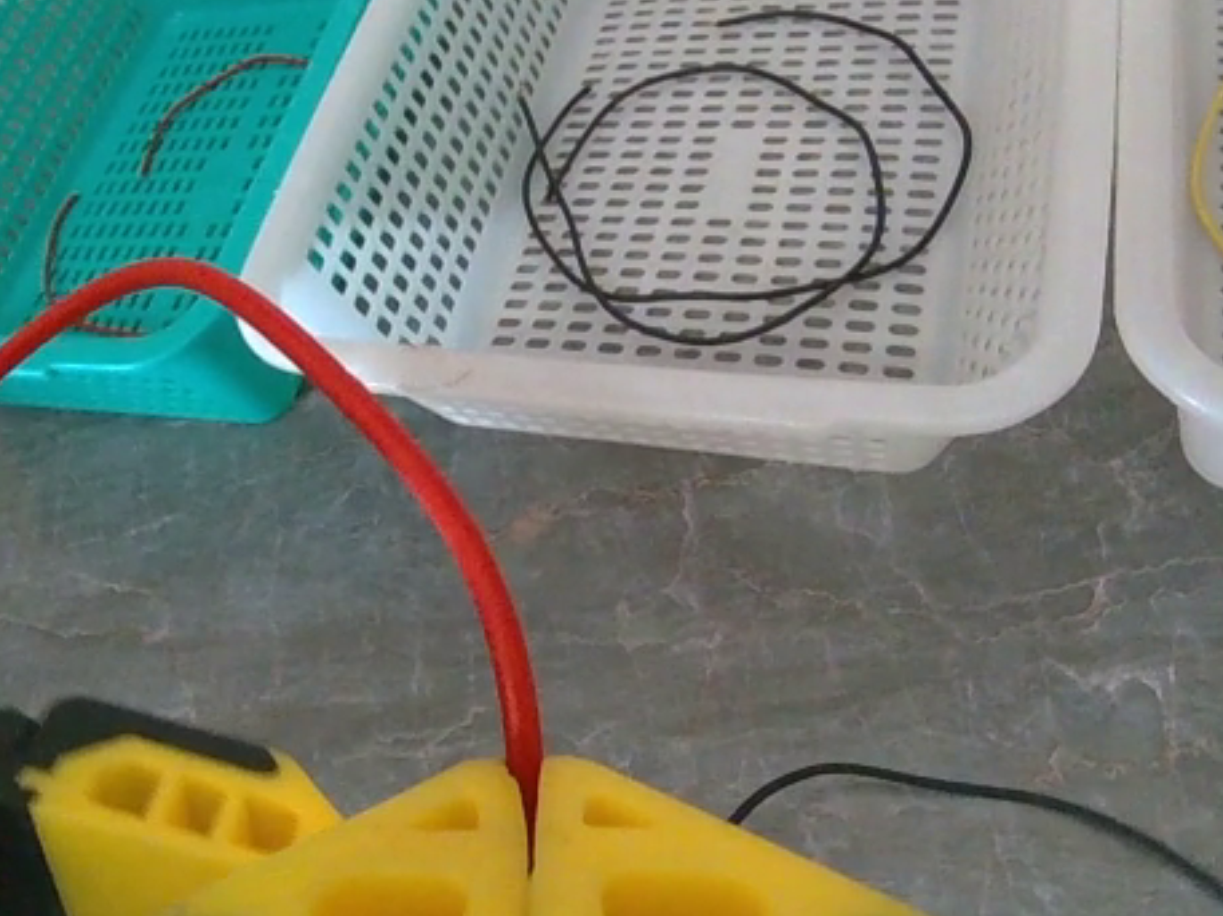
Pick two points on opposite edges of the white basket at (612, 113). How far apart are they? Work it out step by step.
Actual size ≈ 26.4 cm
Edge pixels: (323, 103), (1112, 132)
Apparent size = √((1112 − 323)² + (132 − 103)²) = 790 px
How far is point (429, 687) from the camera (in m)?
0.377
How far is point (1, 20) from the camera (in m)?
0.547
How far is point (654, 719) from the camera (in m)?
0.350
